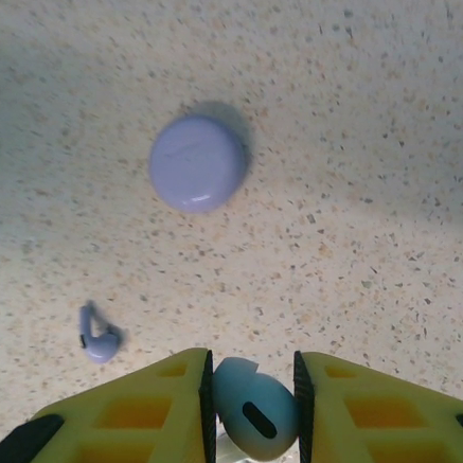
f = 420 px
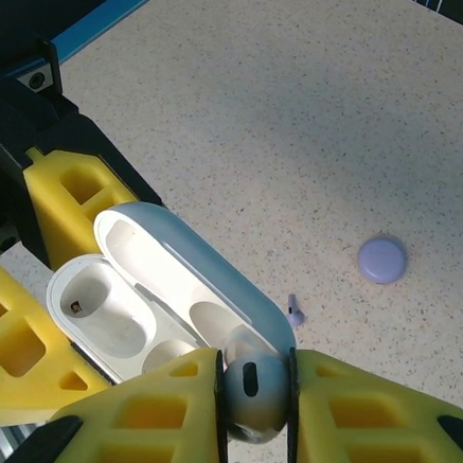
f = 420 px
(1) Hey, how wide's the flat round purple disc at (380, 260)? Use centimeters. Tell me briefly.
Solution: Roughly 5.1 cm.
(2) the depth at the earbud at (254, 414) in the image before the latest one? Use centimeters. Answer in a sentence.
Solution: I'd say 7.9 cm.
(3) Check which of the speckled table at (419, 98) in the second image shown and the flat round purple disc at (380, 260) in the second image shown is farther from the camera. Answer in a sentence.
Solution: I think the speckled table.
